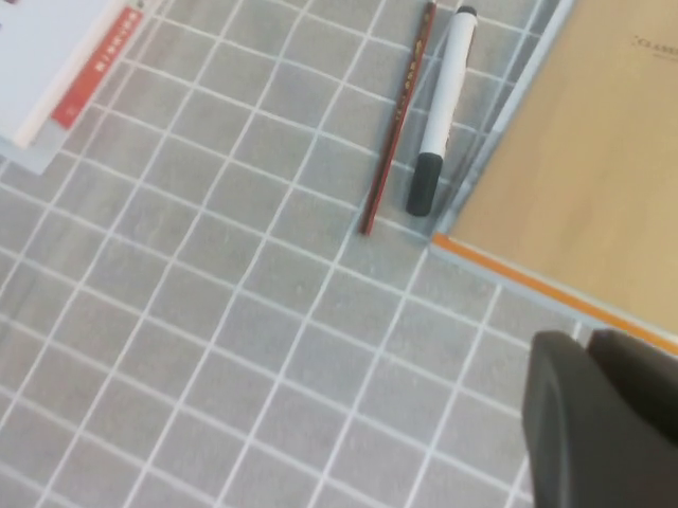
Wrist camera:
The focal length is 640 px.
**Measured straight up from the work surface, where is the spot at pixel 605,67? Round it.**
1 in

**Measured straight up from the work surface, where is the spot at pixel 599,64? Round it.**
1 in

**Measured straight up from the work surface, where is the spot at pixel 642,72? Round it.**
1 in

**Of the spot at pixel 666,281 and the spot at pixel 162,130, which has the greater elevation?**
the spot at pixel 666,281

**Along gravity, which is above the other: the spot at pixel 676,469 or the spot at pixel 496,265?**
the spot at pixel 676,469

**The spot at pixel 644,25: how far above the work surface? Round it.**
1 in

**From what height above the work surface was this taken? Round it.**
15 in

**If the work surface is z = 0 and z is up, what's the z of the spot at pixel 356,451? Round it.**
0 in

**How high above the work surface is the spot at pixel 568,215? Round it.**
1 in

